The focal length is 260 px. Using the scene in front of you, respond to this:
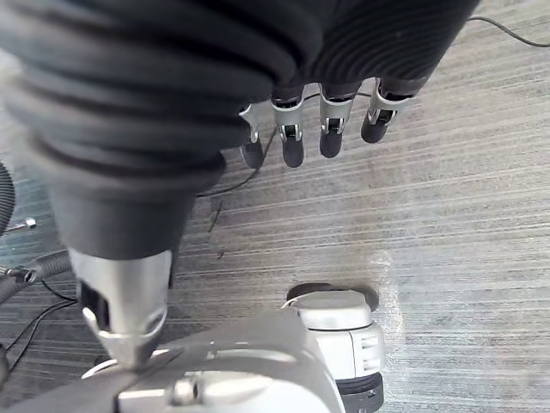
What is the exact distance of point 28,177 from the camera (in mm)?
1072

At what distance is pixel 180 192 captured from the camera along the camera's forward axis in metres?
0.058

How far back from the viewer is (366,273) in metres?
0.600

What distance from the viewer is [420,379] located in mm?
527

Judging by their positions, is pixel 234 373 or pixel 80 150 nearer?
pixel 80 150

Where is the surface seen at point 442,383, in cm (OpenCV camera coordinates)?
(34.2, 32.8, 51.4)

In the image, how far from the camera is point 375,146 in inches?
26.12

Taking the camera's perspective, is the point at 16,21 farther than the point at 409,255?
No

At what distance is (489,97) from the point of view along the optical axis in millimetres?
601

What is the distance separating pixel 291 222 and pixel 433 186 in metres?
0.337

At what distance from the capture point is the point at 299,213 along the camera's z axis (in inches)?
26.92

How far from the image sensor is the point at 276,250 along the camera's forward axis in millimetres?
683

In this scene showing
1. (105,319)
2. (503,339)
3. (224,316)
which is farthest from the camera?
(224,316)

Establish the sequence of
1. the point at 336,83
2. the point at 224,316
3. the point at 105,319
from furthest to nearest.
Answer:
the point at 224,316 → the point at 336,83 → the point at 105,319

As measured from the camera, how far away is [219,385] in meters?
0.095

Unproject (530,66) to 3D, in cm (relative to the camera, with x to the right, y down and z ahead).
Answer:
(59.9, -34.2, 58.4)

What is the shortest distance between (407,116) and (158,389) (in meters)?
0.749

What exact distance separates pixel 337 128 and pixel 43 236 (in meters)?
1.175

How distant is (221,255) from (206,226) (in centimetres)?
10.1

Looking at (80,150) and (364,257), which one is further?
(364,257)

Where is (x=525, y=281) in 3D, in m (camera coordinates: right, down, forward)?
(0.502, 0.128, 0.507)

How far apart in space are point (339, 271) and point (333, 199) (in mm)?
179

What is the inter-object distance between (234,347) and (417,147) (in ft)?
2.192
